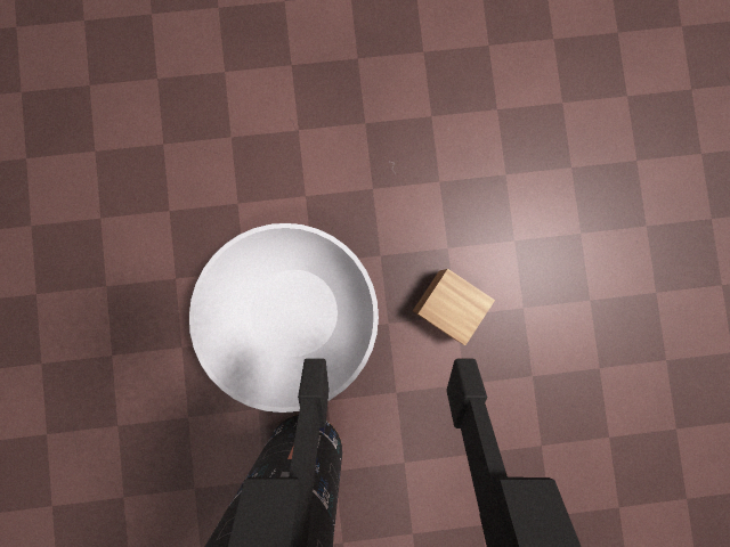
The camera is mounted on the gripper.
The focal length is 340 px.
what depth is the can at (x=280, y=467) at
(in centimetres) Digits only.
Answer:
17
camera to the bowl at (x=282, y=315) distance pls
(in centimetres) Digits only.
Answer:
25
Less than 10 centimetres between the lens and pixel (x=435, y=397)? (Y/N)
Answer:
N
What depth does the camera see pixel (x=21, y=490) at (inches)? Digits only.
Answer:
10
